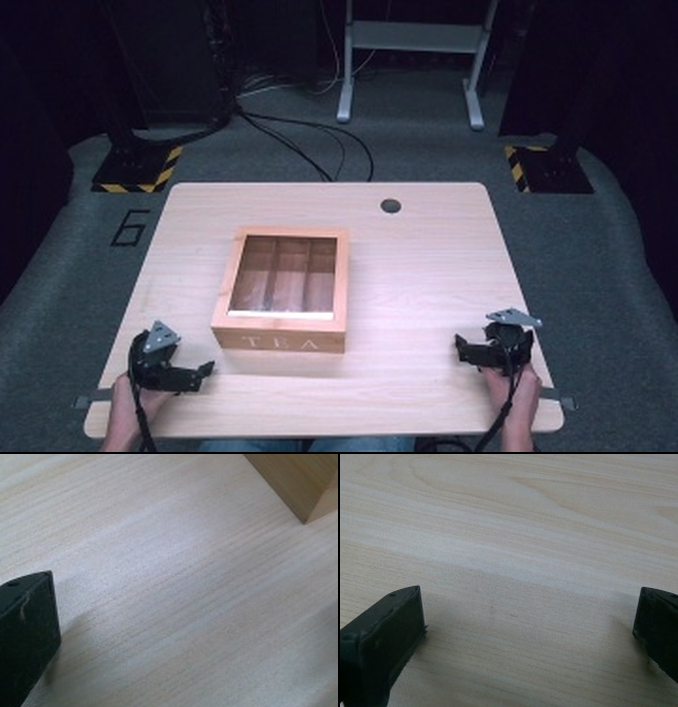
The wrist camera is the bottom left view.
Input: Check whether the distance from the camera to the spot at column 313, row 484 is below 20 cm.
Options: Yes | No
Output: Yes
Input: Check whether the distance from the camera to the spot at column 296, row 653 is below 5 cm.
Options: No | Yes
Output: No
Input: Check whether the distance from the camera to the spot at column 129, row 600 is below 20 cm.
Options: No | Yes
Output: Yes
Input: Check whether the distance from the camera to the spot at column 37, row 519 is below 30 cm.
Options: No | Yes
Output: Yes
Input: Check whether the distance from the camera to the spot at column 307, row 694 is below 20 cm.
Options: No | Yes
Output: Yes
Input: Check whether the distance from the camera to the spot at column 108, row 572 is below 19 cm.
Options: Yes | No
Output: Yes
